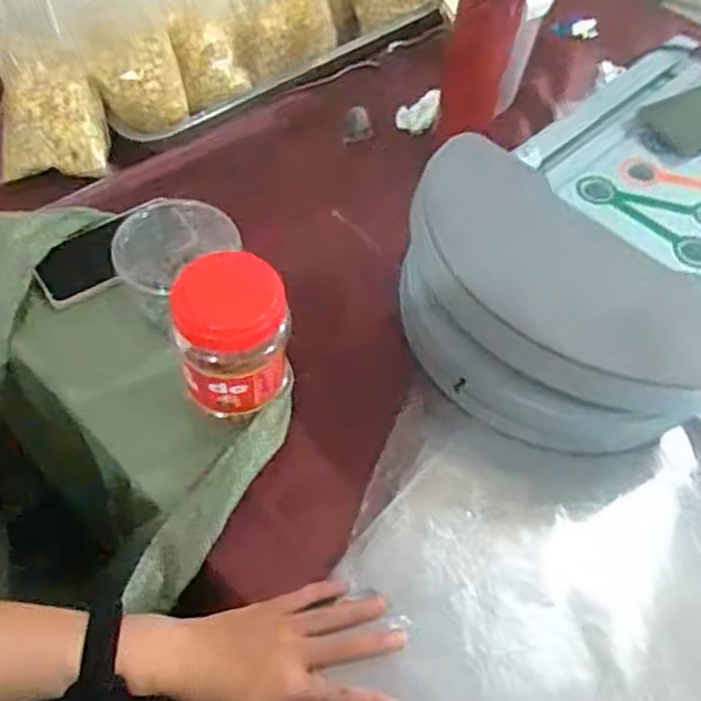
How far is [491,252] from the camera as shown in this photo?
2.061 feet

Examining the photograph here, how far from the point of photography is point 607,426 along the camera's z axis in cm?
59.7

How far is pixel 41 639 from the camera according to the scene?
437 mm

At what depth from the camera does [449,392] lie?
24.65 inches

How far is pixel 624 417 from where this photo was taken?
1.932 feet

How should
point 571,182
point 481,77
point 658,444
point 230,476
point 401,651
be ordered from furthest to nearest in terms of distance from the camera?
1. point 481,77
2. point 571,182
3. point 658,444
4. point 230,476
5. point 401,651

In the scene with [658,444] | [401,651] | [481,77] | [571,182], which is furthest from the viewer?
[481,77]

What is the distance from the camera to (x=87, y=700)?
1.819ft

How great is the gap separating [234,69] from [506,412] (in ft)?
1.620

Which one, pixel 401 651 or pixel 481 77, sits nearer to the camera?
pixel 401 651

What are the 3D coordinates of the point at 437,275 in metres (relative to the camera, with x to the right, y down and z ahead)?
(0.073, -0.064, 0.638)

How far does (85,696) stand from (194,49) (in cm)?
65.6

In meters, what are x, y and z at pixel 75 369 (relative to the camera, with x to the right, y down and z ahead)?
(-0.248, 0.017, 0.635)

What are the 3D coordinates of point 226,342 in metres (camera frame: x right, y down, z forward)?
(-0.091, -0.006, 0.528)

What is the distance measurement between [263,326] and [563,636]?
312 mm

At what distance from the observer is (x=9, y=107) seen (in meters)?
0.719

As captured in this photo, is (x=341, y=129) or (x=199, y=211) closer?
(x=199, y=211)

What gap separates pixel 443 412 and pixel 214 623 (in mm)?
259

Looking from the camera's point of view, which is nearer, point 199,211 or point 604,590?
point 604,590

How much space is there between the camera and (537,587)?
550 millimetres

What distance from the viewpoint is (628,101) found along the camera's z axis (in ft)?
2.631

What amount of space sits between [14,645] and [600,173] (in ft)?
2.138

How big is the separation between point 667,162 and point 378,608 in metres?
0.522
